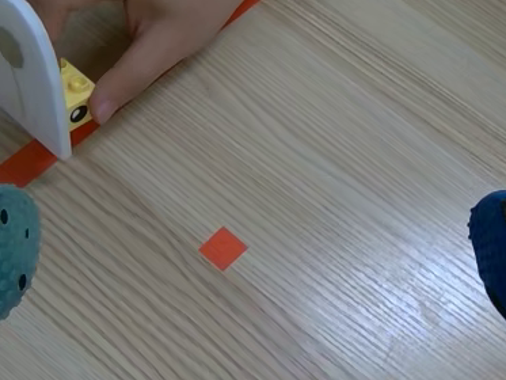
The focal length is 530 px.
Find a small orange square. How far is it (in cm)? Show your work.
Pixel: (224, 246)
Opposite edges: (211, 260), (235, 236)
Size in pixels = √((235 - 211)² + (260 - 236)²) = 34 px
Real size ≈ 2.0 cm
Distance from the camera = focal length · real size / size in pixels = 530 · 2.0 / 34 = 31.2 cm
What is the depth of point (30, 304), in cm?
27.6
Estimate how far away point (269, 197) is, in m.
0.327
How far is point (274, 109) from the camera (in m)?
0.355
